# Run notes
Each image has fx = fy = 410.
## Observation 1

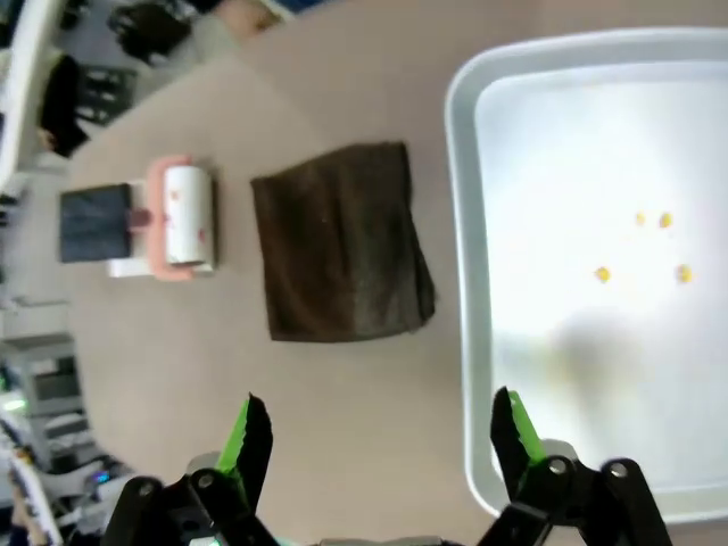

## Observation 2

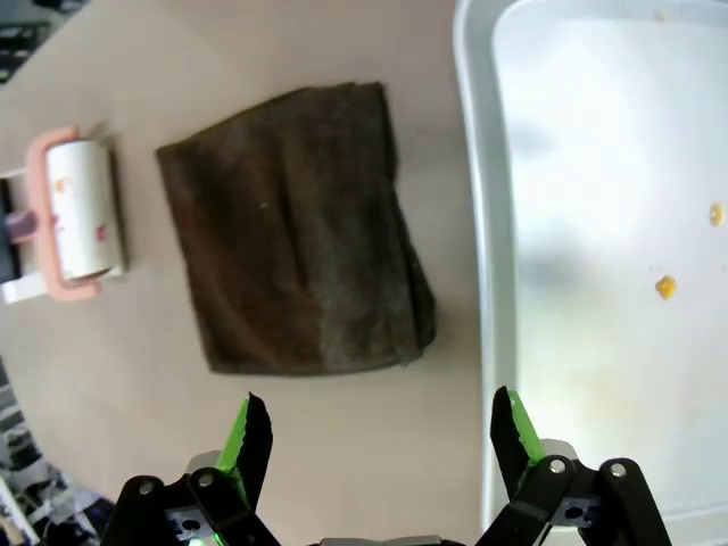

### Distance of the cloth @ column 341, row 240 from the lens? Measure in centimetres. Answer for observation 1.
Its depth is about 35.1 centimeters.

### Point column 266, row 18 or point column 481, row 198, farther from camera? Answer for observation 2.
My answer is point column 266, row 18.

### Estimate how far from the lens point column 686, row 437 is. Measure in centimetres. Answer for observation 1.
Close to 22.4 centimeters.

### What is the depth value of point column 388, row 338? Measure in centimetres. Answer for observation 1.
34.4 centimeters or so.

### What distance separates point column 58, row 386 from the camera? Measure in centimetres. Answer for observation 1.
I'd estimate 171.6 centimeters.

